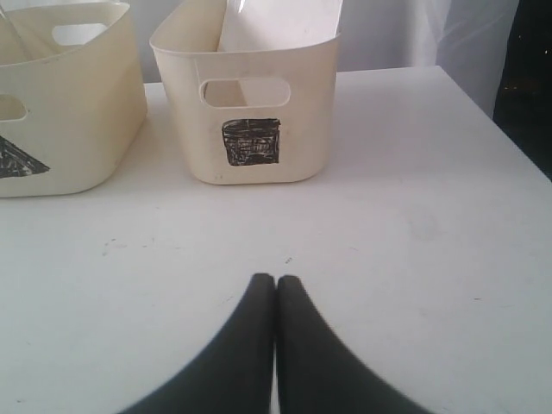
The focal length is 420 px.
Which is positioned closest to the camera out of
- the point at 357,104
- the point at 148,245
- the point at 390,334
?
the point at 390,334

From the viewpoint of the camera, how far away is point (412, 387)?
0.261m

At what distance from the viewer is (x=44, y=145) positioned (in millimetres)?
412

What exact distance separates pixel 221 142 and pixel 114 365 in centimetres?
20.9

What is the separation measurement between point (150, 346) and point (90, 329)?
2.07 inches

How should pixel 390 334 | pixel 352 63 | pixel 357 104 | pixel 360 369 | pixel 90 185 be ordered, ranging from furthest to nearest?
pixel 352 63 → pixel 357 104 → pixel 90 185 → pixel 390 334 → pixel 360 369

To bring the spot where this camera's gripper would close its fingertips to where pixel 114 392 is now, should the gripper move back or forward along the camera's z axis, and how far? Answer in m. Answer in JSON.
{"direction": "forward", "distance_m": 0.154}

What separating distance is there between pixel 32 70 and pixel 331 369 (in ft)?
1.264

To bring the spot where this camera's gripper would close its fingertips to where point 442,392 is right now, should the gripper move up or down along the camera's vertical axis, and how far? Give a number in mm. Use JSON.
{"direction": "down", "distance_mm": 90}

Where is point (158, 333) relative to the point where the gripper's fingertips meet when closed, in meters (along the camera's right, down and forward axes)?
(-0.083, 0.072, 0.188)

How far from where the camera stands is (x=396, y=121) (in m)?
0.549

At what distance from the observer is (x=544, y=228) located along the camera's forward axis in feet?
1.199

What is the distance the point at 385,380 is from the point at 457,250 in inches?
5.40

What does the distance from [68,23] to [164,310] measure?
1.412 feet

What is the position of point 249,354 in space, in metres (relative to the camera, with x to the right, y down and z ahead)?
(-0.004, 0.029, 0.076)

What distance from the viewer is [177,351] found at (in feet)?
0.967

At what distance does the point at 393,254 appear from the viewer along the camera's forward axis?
0.355 metres

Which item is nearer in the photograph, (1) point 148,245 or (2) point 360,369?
(2) point 360,369

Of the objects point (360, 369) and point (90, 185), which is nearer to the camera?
point (360, 369)

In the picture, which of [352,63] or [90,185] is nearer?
[90,185]

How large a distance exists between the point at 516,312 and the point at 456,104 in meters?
0.348

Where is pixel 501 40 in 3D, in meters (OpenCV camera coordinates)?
(0.389, -0.255, 0.737)

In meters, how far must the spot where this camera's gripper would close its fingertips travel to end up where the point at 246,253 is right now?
0.251

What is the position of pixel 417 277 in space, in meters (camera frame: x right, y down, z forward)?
(0.110, 0.069, 0.332)

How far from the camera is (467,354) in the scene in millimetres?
277

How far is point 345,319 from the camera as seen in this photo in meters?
0.305

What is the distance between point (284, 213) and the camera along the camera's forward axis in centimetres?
41.1
